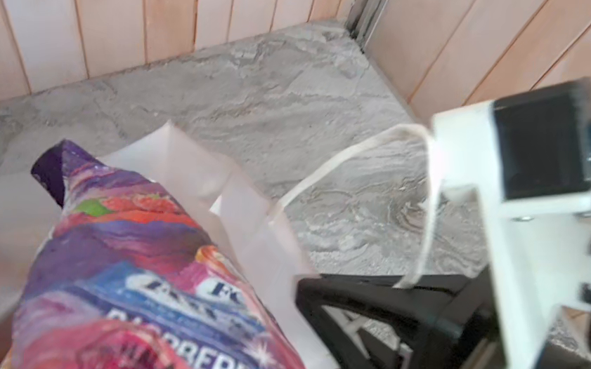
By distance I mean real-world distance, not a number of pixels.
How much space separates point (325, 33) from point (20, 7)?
15.89 inches

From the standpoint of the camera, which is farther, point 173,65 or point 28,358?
point 173,65

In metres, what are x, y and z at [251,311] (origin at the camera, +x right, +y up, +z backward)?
(-0.009, -0.025, -0.097)

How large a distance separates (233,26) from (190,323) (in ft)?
1.983

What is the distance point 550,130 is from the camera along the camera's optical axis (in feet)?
0.458

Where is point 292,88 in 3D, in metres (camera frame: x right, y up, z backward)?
(-0.005, 0.117, -0.648)

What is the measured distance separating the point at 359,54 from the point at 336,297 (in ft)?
1.828

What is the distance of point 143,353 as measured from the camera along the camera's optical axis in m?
0.081

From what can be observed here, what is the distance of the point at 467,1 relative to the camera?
25.06 inches

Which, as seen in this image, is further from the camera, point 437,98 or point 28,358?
point 437,98

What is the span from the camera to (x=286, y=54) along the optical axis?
67.8cm

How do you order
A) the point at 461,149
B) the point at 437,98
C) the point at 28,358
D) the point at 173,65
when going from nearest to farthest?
the point at 28,358 → the point at 461,149 → the point at 173,65 → the point at 437,98

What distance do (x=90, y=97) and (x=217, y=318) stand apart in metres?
0.530

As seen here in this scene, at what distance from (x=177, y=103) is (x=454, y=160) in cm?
47.9

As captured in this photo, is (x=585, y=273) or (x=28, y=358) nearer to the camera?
(x=28, y=358)

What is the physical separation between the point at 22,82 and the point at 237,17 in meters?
0.266

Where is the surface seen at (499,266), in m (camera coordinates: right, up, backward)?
(0.067, -0.026, -0.153)

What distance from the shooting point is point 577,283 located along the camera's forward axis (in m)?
0.156

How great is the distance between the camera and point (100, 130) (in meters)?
0.537

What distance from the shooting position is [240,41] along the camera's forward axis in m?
0.669

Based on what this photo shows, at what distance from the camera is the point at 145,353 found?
0.265 ft

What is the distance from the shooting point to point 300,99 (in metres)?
0.642

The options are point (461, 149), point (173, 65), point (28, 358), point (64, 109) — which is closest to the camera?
point (28, 358)
